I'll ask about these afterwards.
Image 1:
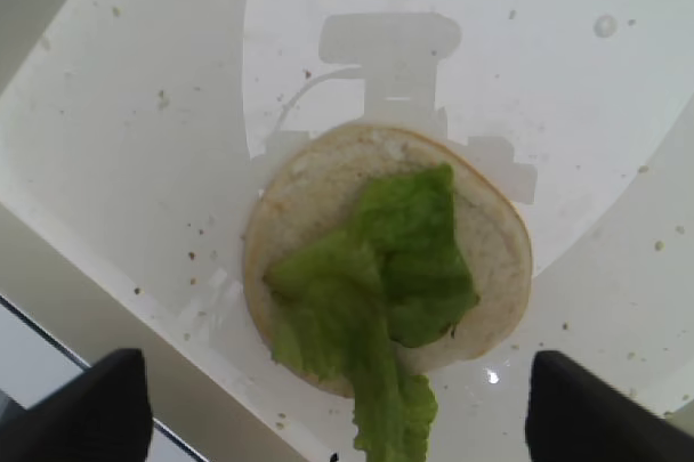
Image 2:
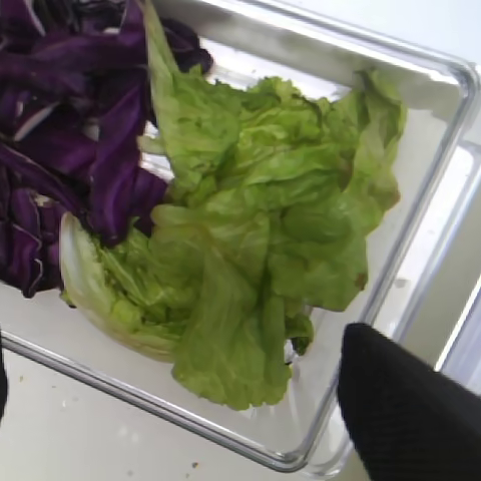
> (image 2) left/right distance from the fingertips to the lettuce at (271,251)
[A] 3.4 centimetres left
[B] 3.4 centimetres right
B
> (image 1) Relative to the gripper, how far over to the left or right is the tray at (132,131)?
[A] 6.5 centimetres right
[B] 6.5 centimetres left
B
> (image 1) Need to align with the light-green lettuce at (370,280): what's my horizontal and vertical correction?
0.9 centimetres right, 0.7 centimetres up
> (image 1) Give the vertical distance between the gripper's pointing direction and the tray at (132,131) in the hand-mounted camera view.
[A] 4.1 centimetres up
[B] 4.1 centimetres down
A
